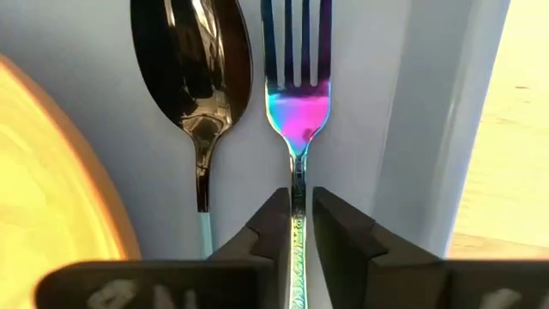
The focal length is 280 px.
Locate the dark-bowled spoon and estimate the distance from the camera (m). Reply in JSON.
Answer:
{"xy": [193, 78], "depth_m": 0.101}

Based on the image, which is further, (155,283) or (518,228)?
(518,228)

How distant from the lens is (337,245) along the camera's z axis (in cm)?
7.3

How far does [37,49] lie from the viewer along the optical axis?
11.7 centimetres

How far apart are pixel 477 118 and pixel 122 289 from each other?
12.8cm

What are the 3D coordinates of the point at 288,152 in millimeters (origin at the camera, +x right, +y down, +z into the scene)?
(6, -1, 113)

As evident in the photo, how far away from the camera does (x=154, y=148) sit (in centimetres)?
12.0

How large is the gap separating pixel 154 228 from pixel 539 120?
16.7 centimetres

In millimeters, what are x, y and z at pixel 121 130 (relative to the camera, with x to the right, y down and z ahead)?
(-67, -10, 120)

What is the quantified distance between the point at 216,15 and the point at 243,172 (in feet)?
0.199

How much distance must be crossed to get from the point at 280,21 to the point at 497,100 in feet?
0.295

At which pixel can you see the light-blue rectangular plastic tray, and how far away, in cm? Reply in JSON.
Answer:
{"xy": [360, 86], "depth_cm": 11.0}

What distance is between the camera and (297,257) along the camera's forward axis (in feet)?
0.356

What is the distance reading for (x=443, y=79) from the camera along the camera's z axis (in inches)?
4.09

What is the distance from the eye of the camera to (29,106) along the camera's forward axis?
0.310 feet

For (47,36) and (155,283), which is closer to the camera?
(155,283)

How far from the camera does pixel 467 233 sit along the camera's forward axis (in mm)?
118

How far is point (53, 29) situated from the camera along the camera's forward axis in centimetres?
11.5

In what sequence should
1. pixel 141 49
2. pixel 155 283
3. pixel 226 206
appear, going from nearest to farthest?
pixel 155 283 → pixel 141 49 → pixel 226 206
